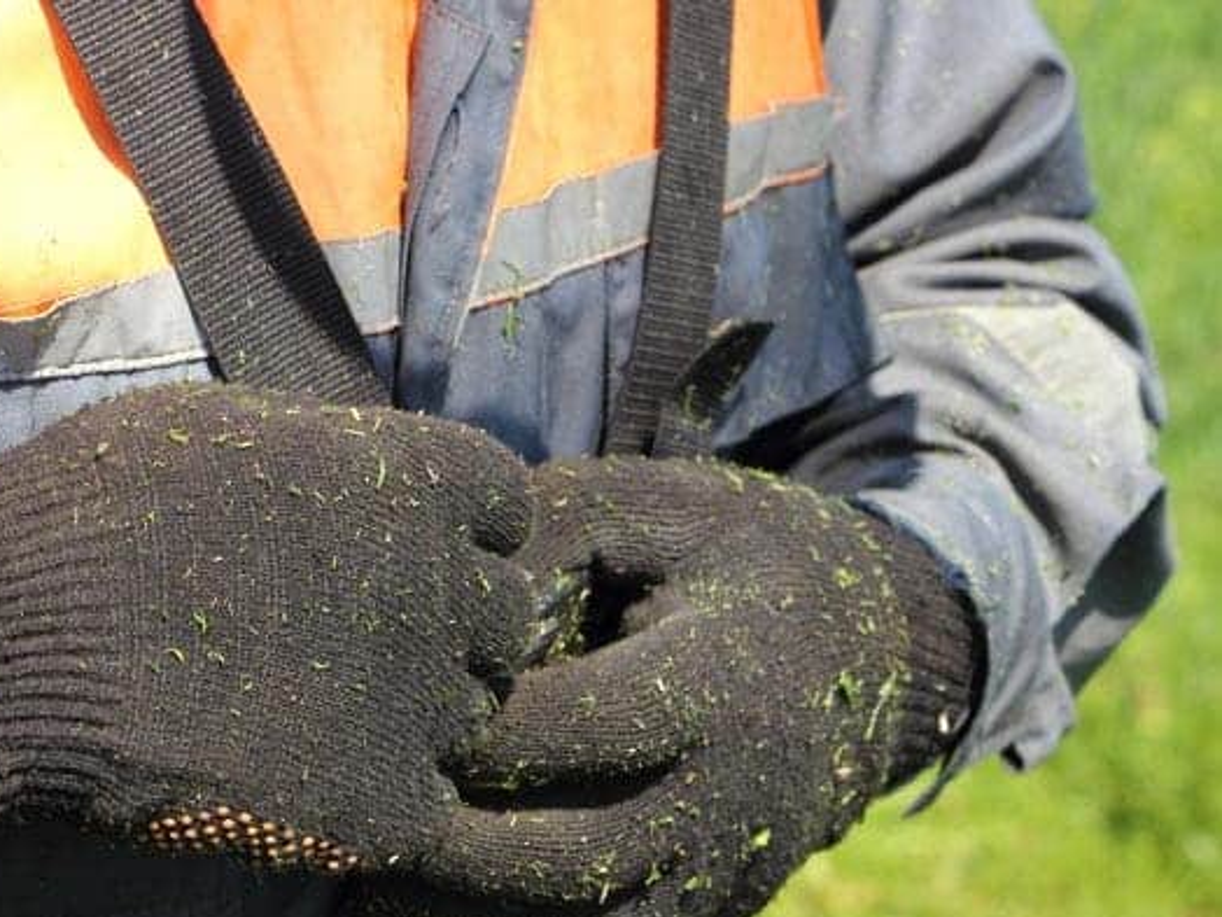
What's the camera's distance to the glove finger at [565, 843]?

approx. 89.5 cm

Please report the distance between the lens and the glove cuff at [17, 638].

approx. 83.3 cm

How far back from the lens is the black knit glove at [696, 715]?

approx. 90.7 cm

